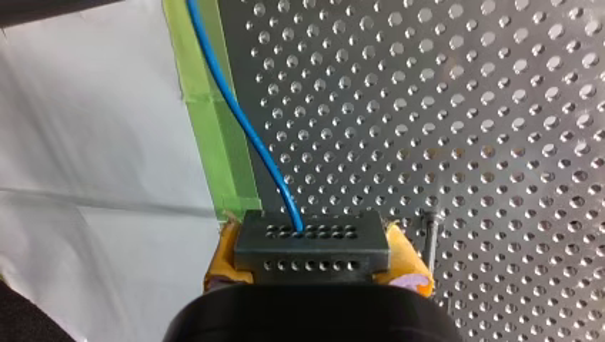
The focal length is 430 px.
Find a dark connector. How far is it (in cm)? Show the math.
Position in the image: (310, 247)
Edges: (234, 246), (387, 246)
Size in pixels = 387 - 234 = 153 px
True size: about 4.2 cm
Distance = focal length * true size / size in pixels = 430 * 4.2 / 153 = 11.8 cm
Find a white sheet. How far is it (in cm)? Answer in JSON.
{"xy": [92, 143], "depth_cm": 44.4}
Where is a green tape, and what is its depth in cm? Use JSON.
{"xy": [216, 128], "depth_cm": 38.1}
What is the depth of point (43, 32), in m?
0.402
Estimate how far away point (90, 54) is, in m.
0.395
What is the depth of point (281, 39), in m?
0.330
